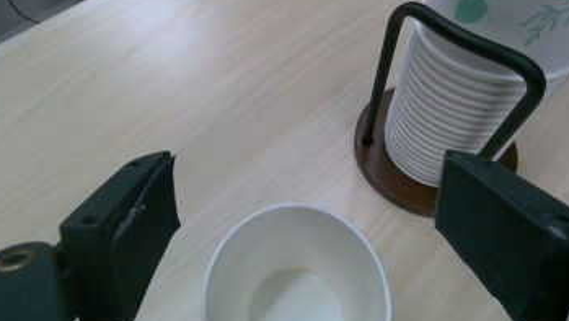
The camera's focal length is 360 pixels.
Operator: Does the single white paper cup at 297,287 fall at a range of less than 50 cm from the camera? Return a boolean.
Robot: true
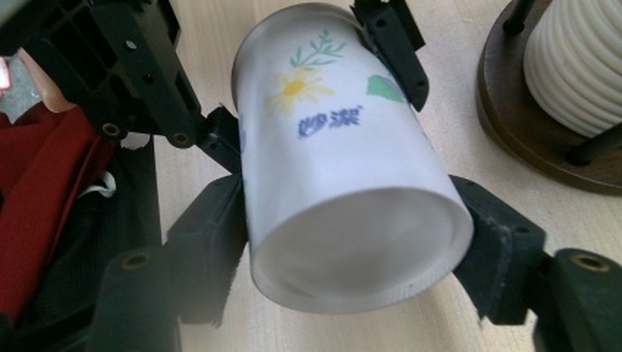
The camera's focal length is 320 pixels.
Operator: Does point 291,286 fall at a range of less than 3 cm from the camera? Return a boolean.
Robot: false
